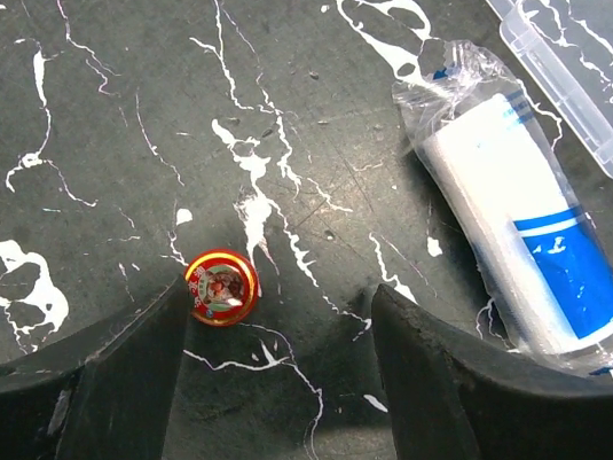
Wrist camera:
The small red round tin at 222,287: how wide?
0.023 m
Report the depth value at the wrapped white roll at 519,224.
0.134 m
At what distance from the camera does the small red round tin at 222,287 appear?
0.155 m
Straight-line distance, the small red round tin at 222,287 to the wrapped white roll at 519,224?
0.096 m
